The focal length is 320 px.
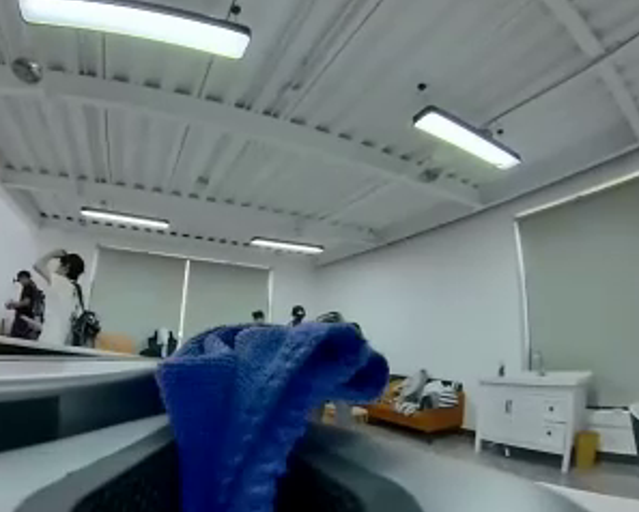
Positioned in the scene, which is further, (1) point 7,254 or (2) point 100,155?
(1) point 7,254

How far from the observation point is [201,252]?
5178 mm

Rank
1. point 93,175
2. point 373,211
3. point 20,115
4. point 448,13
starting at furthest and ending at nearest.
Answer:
point 373,211
point 93,175
point 20,115
point 448,13

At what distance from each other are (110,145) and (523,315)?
4716 mm

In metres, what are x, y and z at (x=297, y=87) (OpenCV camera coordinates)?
(-0.112, -1.231, 2.255)

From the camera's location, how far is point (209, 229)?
481.8 centimetres

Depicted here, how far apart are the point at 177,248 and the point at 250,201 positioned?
1.759 meters

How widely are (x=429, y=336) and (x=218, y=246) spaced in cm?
355.2

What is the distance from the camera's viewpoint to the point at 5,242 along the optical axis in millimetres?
3368

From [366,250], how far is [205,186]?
2962mm

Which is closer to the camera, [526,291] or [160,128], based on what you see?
[160,128]

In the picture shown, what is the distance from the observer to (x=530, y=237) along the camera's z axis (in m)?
3.680

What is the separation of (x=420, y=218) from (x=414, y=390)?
7.443 feet

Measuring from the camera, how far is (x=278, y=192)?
3.966m

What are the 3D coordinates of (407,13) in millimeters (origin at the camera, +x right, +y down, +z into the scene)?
(583, -1384, 1706)

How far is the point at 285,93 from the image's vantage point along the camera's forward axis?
230.6cm

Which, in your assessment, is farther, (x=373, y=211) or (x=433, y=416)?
(x=373, y=211)

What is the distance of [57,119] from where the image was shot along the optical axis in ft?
7.062

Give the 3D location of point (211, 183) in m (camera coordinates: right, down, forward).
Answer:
(-1.241, -0.861, 3.651)

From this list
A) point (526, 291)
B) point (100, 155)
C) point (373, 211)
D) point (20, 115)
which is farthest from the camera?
point (373, 211)

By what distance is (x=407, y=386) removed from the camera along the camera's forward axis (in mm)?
4157

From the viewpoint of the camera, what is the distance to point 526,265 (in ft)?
12.071

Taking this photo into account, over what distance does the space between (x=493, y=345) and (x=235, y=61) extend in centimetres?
387.8
